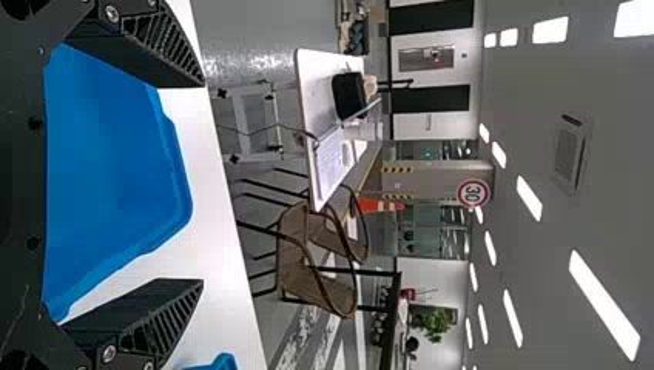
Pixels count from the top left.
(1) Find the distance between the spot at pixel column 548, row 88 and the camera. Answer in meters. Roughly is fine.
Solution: about 4.46 m
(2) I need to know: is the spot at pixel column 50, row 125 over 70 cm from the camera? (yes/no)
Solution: no
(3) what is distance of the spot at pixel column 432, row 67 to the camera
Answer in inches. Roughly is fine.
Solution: about 347 in
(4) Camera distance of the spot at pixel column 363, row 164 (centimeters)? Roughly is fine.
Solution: about 625 cm
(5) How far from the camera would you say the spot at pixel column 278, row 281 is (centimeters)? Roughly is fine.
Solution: about 165 cm
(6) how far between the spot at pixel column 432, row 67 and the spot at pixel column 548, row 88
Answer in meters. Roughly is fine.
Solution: about 4.72 m
